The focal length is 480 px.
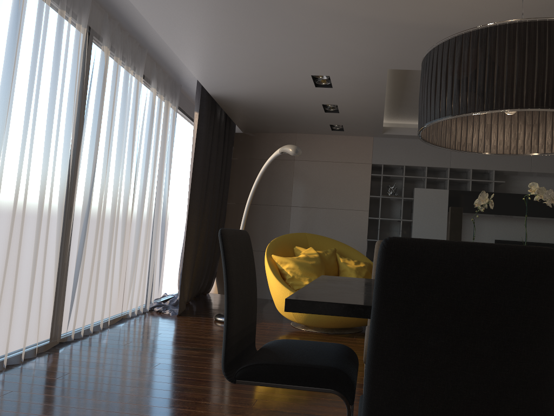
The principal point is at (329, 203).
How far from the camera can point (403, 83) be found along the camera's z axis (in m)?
5.19

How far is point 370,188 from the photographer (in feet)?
23.0

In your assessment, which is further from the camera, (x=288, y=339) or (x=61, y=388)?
(x=61, y=388)

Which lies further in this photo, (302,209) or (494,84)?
(302,209)

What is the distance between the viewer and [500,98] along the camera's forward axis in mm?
1585

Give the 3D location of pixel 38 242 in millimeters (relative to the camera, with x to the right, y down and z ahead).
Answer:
(-1934, 260, 3161)

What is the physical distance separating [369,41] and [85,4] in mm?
2165

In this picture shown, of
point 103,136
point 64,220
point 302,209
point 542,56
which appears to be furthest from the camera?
point 302,209

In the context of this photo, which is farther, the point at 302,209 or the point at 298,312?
the point at 302,209

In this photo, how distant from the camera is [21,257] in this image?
310 centimetres

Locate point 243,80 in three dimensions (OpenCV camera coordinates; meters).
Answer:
(-0.88, -1.25, 4.88)

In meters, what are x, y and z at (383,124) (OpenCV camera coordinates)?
(0.79, -1.15, 6.96)

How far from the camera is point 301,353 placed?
74.6 inches

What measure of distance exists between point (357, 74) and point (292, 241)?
208cm

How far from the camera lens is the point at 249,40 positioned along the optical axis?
152 inches

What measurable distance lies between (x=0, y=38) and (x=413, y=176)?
5588 mm

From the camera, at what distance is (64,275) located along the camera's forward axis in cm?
358

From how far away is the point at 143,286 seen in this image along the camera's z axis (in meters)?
5.13

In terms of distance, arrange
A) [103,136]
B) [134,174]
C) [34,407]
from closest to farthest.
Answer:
[34,407]
[103,136]
[134,174]

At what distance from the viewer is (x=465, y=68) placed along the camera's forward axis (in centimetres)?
167

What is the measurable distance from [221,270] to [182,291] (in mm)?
1974

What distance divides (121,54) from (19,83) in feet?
4.67

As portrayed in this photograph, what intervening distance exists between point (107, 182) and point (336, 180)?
11.7 ft
